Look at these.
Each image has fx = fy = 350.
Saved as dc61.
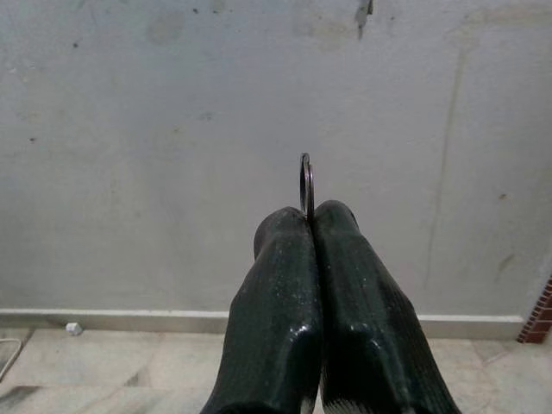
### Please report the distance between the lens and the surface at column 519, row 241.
About 31.5 inches

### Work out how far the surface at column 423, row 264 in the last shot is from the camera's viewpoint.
About 33.3 inches

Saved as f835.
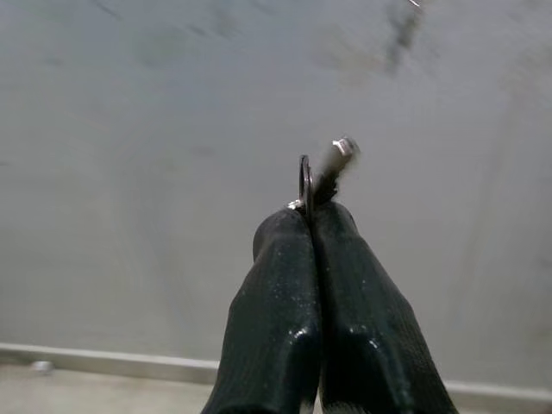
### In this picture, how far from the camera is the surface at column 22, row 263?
About 31.1 inches

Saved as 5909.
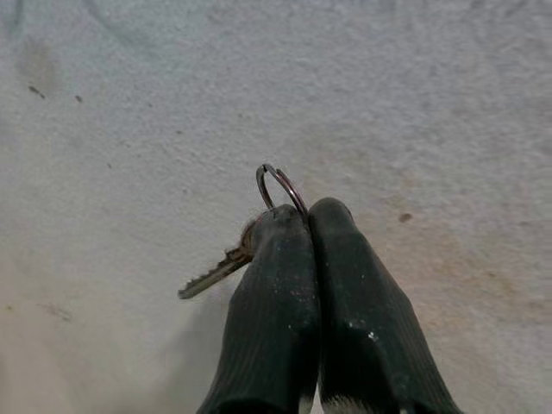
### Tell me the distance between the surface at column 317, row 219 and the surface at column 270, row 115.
About 1.5 inches

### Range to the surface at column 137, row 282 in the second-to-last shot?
About 30.5 inches

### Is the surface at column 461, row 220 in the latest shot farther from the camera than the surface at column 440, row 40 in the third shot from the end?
No

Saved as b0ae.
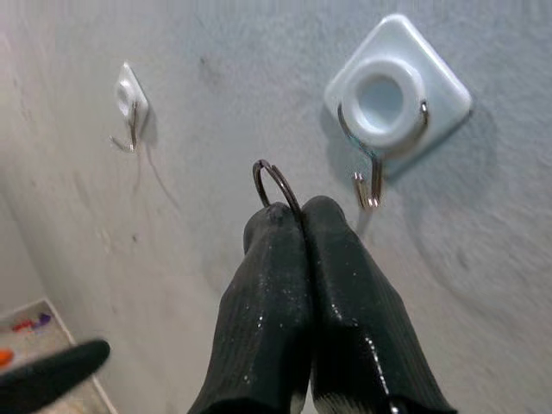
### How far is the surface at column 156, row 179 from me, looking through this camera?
About 11.6 inches

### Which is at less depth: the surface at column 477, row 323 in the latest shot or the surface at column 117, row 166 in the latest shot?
The surface at column 477, row 323 in the latest shot

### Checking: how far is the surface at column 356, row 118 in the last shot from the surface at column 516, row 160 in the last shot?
About 2.1 inches

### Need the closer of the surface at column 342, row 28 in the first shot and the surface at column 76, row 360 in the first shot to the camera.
The surface at column 342, row 28 in the first shot

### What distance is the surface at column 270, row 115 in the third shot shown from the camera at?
About 4.7 inches

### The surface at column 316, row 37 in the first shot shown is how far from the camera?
About 23.9 inches

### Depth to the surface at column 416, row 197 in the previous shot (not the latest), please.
About 4.3 inches

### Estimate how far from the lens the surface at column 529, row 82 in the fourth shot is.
About 3.9 inches

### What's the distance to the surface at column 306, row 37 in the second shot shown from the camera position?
About 19.0 inches

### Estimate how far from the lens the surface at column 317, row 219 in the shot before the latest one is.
About 4.3 inches

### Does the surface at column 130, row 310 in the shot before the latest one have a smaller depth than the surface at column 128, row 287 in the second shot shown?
Yes

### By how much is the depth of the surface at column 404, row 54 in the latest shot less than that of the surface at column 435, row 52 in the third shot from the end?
14.1 inches

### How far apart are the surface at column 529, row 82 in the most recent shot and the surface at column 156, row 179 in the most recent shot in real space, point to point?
About 10.3 inches

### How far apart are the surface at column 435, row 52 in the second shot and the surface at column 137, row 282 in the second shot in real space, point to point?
About 28.2 inches

